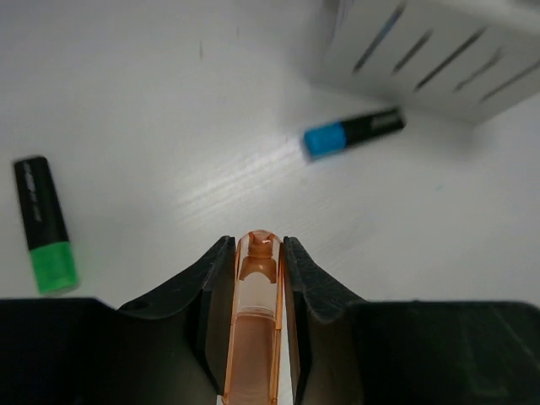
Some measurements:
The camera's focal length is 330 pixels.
Q1. Which is farther out, the white slatted container at (439, 50) or the translucent orange pen at (256, 314)?
[A] the translucent orange pen
[B] the white slatted container
A1. B

Q2. How far is the green-capped black highlighter at (42, 227) from where the picture was taken?
[A] 6.4 inches
[B] 9.5 inches
[C] 14.0 inches
A2. B

Q3. The spot at pixel (244, 371) or the spot at pixel (247, 69): which one is farther away from the camera?
[A] the spot at pixel (247, 69)
[B] the spot at pixel (244, 371)
A3. A

Q4. From where this photo was taken, how far away is the spot at pixel (337, 164)?
[A] 18.1 inches
[B] 12.3 inches
A4. B

Q5. How long would a straight line from the translucent orange pen at (256, 314) to the green-capped black highlighter at (42, 227) be?
[A] 7.6 inches
[B] 4.9 inches
[C] 3.1 inches
A5. A

Q6. depth check: the spot at pixel (284, 159) vs the spot at pixel (503, 33), which is farther
[A] the spot at pixel (284, 159)
[B] the spot at pixel (503, 33)
A6. A

Q7. depth of the spot at pixel (293, 111)
[A] 8.4 inches
[B] 12.4 inches
A7. B

Q8. From this vantage point, how far off is the spot at pixel (373, 87)?
[A] 12.2 inches
[B] 5.7 inches
A8. A

